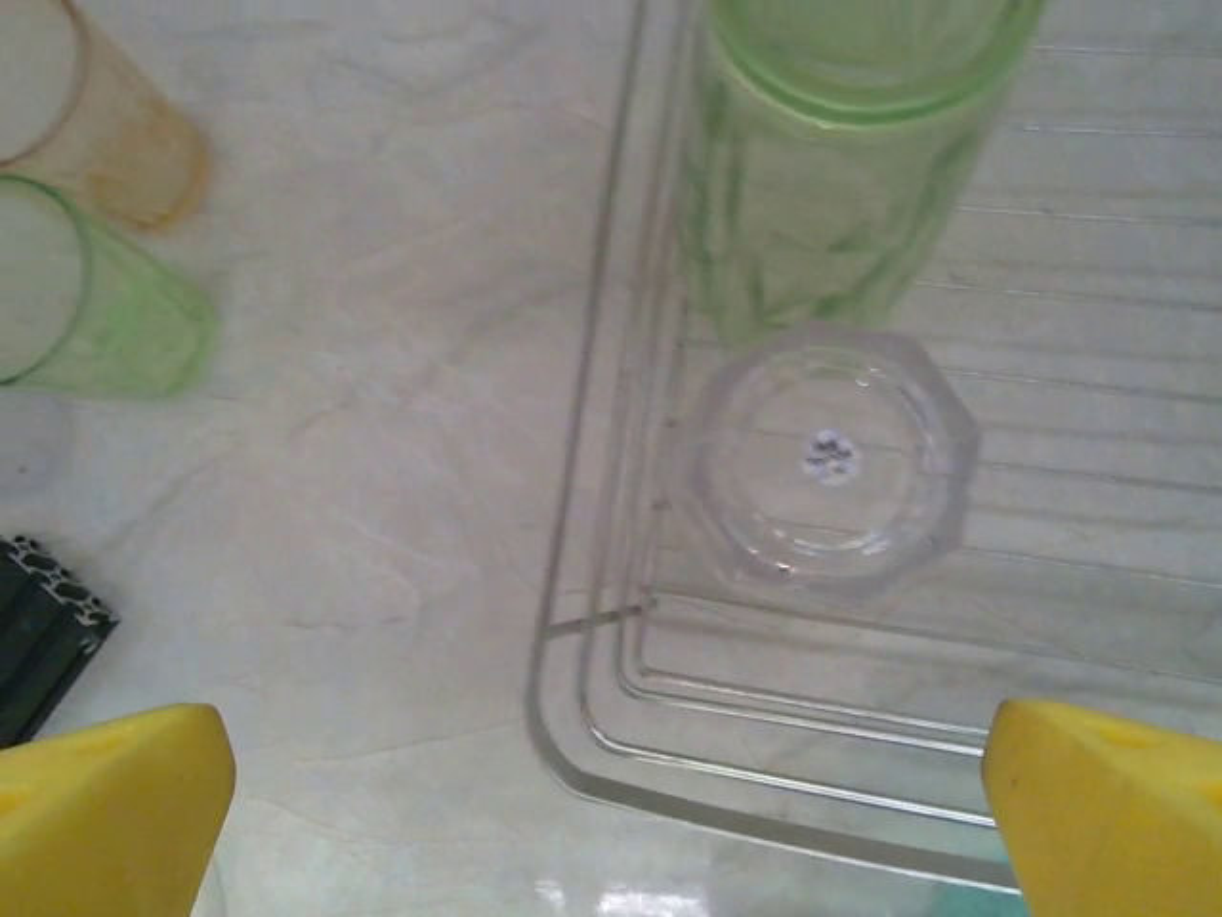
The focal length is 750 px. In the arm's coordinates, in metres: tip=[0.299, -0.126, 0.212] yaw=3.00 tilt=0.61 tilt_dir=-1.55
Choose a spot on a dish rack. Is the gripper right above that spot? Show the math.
Dish rack: at (791, 721)
Where the gripper would land: (658, 626)
Error right in the image ~ 0.048 m
Error up in the image ~ -0.035 m
Image right, in the arm's axes = (cos(yaw), sin(yaw)) = (cos(3.00), sin(3.00)) = (-0.990, 0.141)
Image up, in the arm's axes = (-sin(yaw), cos(yaw)) = (-0.141, -0.990)
Move = error right * image right + error up * image up = 0.048 * (-0.990, 0.141) + (-0.035) * (-0.141, -0.990) = (-0.043, 0.041) m
Goal = tip + move = (0.299, -0.126) + (-0.043, 0.041) = (0.256, -0.085) m
Length of the move = sqrt((-0.043)**2 + 0.041**2) = 0.059 m
Lined up (within 0.02 m)? 0.059 >= 0.02, so no
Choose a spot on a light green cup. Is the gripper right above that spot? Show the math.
Light green cup: at (100, 319)
Where the gripper would land: (658, 626)
Error right in the image ~ -0.185 m
Error up in the image ~ 0.105 m
Image right, in the arm's axes = (cos(yaw), sin(yaw)) = (cos(3.00), sin(3.00)) = (-0.990, 0.141)
Image up, in the arm's axes = (-sin(yaw), cos(yaw)) = (-0.141, -0.990)
Move = error right * image right + error up * image up = -0.185 * (-0.990, 0.141) + 0.105 * (-0.141, -0.990) = (0.168, -0.130) m
Goal = tip + move = (0.299, -0.126) + (0.168, -0.130) = (0.467, -0.256) m
Length of the move = sqrt(0.168**2 + (-0.130)**2) = 0.212 m
Lined up (within 0.02 m)? 0.212 >= 0.02, so no
